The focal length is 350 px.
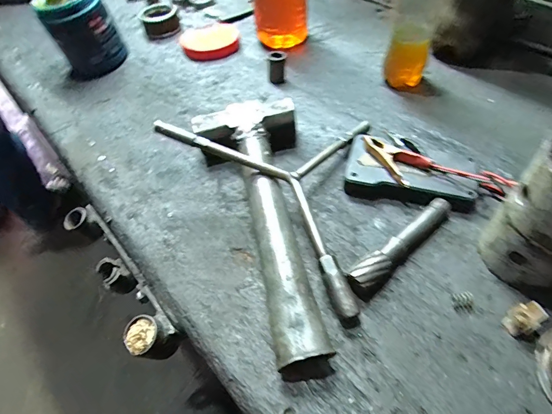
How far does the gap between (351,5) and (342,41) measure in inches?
4.86

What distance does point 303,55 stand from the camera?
52.1cm

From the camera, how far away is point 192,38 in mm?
549

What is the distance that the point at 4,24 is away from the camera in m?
0.652

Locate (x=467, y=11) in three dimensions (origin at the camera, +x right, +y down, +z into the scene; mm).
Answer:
(240, -245, 437)

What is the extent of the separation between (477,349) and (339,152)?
0.706 feet

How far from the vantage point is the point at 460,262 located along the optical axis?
29.0 cm

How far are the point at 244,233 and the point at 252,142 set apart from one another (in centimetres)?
9.4

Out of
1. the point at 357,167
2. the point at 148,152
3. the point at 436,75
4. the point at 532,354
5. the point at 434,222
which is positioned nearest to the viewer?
the point at 532,354

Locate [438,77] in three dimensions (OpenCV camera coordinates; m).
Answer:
(0.212, -0.169, 0.456)

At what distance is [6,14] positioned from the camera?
661 millimetres

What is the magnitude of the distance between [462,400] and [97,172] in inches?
15.78

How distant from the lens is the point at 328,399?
237 millimetres

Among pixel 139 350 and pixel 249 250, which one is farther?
pixel 249 250

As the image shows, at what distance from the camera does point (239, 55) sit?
0.532 m

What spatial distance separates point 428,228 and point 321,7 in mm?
483

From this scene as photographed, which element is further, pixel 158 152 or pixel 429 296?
pixel 158 152

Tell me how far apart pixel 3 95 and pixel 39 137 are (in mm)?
555

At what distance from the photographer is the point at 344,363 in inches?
9.90

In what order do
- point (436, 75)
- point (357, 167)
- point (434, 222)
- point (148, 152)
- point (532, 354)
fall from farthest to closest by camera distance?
point (436, 75) → point (148, 152) → point (357, 167) → point (434, 222) → point (532, 354)

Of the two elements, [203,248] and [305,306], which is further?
[203,248]

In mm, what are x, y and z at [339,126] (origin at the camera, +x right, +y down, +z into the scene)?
(75, -94, 410)

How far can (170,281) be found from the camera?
0.299 m
